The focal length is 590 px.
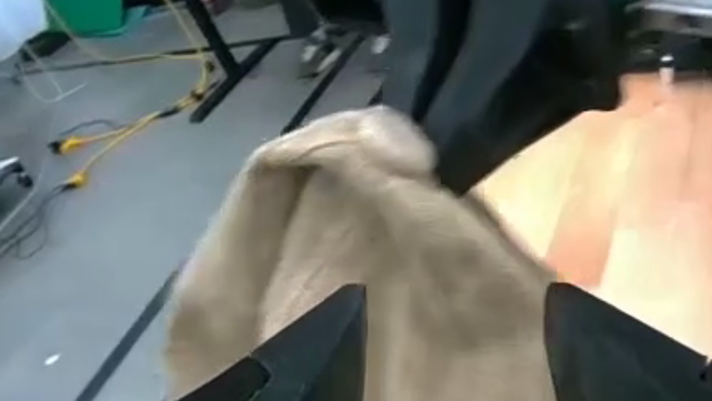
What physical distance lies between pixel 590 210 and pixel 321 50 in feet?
8.51

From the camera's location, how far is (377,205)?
0.14 meters

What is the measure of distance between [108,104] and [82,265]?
1474 millimetres

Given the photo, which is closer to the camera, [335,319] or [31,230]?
[335,319]

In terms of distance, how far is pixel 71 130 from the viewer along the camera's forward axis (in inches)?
135.19

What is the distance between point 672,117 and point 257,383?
56.8cm

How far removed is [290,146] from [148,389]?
1.80m

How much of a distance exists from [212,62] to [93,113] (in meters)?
0.76

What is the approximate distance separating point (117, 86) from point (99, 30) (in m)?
0.93

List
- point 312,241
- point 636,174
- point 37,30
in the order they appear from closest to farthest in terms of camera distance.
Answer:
1. point 312,241
2. point 636,174
3. point 37,30

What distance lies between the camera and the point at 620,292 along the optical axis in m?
0.42

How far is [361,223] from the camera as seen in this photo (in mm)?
141

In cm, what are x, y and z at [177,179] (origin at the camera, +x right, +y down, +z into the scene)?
(-76.8, -8.9, 259.8)

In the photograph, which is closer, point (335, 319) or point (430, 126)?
point (335, 319)

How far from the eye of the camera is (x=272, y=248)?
0.15 m

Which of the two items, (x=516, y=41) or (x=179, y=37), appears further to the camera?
(x=179, y=37)

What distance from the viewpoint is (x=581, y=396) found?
8.6 centimetres

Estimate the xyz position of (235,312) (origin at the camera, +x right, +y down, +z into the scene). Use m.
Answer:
(-0.031, 0.029, 0.154)

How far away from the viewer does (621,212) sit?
47.5 centimetres

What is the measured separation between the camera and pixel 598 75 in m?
0.17

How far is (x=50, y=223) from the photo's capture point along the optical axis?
106.82 inches

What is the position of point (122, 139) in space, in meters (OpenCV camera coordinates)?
(-1.198, -0.313, 3.112)

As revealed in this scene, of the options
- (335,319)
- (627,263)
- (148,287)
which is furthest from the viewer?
(148,287)
